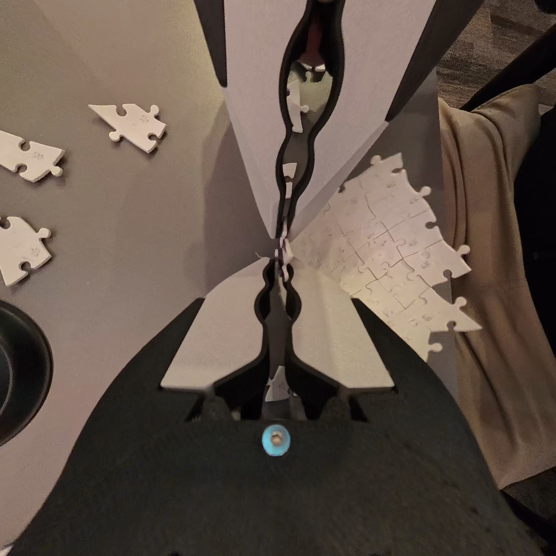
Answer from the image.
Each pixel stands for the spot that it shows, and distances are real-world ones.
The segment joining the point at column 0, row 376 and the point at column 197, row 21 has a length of 255mm.
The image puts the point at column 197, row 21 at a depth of 167mm.
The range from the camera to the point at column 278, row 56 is 75mm.
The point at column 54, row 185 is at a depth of 141mm.
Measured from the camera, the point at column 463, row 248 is 152mm away.
